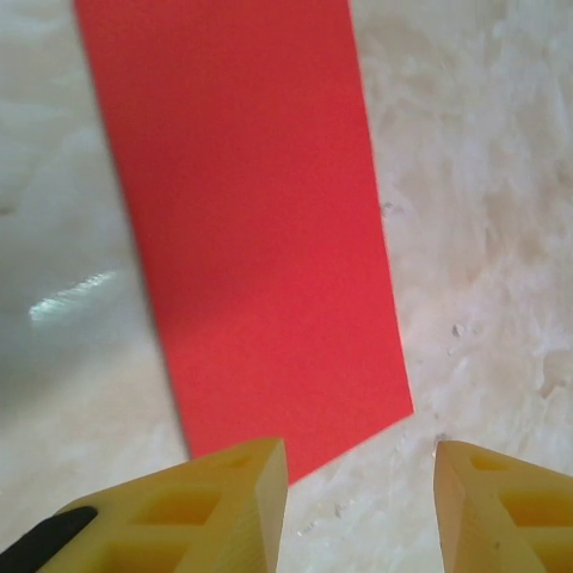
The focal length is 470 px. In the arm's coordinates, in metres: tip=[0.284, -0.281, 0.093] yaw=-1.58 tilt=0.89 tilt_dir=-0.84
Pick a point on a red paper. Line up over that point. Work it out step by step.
Red paper: pixel (240, 227)
Where the gripper would land: (196, 411)
Gap right in the picture ≈ 0.012 m
Gap up in the picture ≈ 0.063 m
Picture right, in the arm's axes = (cos(yaw), sin(yaw)) = (cos(-1.58), sin(-1.58)) = (-0.009, -1.000)
Picture up, in the arm's axes = (-sin(yaw), cos(yaw)) = (1.000, -0.009)
Move = gap right × picture right + gap up × picture up = 0.012 × (-0.009, -1.000) + 0.063 × (1.000, -0.009) = (0.063, -0.013) m
New position = tip + move = (0.284, -0.281) + (0.063, -0.013) = (0.347, -0.294) m
Length of the move = √(0.063² + (-0.013)²) = 0.064 m
Lined up to begin with (within 0.02 m)? 0.064 ≥ 0.02, so no
